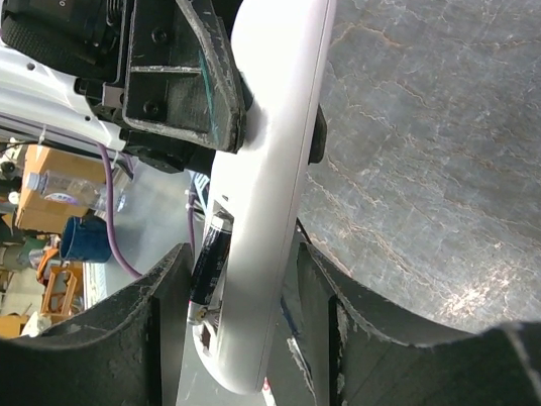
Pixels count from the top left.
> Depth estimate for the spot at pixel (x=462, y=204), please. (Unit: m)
0.287 metres
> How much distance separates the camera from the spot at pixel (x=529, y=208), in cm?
25.5 centimetres
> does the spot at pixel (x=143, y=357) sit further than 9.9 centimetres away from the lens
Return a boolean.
false
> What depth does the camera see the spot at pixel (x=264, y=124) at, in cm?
11.4 centimetres
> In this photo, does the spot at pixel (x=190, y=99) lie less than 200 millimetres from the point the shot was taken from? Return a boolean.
true
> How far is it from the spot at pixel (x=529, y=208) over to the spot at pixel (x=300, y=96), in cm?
21.4 centimetres
